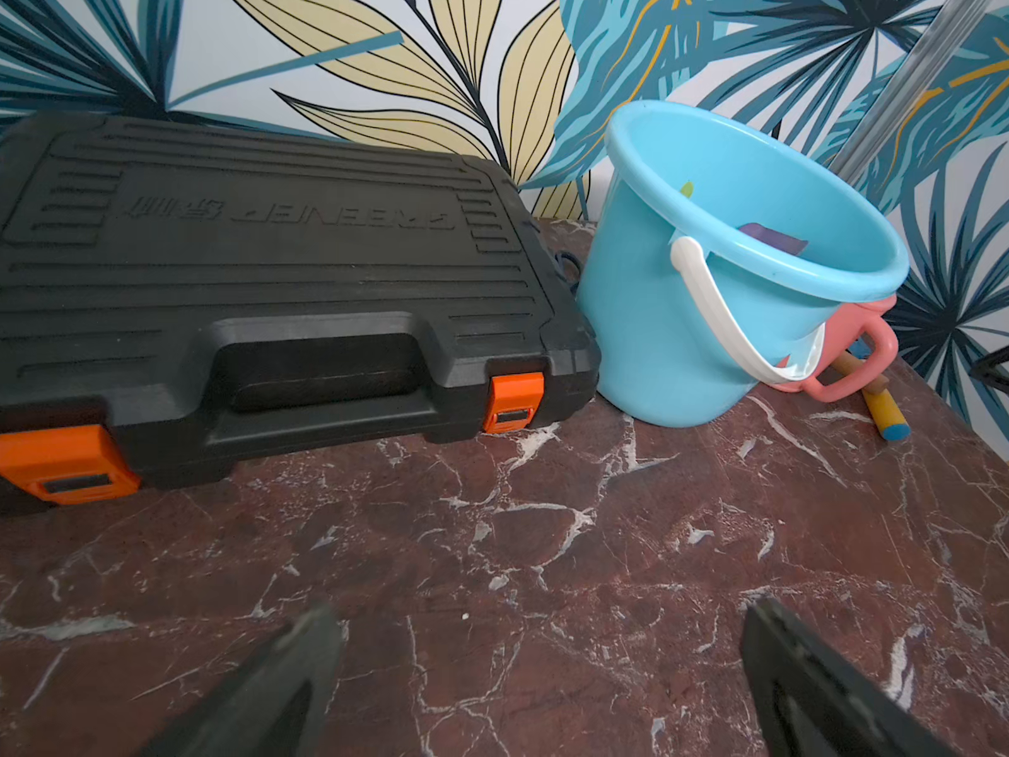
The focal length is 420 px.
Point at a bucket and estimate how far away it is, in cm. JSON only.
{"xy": [702, 306], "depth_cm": 23.8}
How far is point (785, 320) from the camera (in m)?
0.26
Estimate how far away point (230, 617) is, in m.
0.22
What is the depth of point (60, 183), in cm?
26.1
